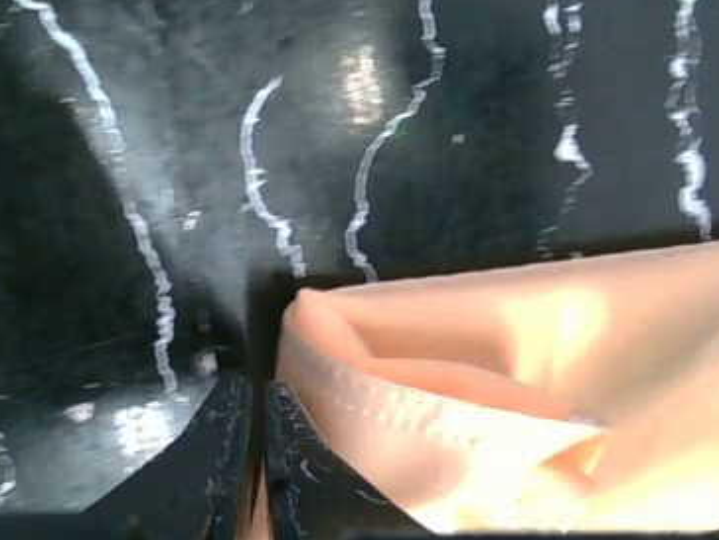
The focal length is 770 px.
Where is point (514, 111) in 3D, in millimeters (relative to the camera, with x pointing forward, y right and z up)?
(175, 34, 35)

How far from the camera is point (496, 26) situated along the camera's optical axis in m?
0.167

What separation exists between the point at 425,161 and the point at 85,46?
74 millimetres

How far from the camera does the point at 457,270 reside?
0.590 feet

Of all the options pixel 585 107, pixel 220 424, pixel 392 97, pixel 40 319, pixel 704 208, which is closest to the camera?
pixel 220 424

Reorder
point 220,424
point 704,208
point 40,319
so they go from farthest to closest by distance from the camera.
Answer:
point 704,208 → point 40,319 → point 220,424

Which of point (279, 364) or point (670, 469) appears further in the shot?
point (670, 469)

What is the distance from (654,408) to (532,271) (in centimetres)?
6.3

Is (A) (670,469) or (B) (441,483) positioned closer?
(B) (441,483)

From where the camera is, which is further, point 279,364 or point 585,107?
point 585,107

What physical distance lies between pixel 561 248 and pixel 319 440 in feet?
0.336

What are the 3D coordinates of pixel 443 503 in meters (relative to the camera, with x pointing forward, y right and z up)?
(0.143, 0.015, -0.043)

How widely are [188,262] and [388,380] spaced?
0.147 feet

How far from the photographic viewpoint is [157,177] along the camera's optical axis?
5.58 inches

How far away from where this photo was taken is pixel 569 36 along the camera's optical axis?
0.177 metres

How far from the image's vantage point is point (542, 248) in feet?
0.623

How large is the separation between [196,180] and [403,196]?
0.046 metres

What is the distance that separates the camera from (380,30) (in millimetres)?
155

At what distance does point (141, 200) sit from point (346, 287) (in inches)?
1.90

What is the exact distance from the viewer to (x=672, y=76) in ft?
0.636

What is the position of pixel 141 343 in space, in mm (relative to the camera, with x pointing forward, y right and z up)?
(149, -43, -15)

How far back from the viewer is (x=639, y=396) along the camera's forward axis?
0.212 m

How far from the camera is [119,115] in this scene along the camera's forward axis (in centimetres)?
13.6
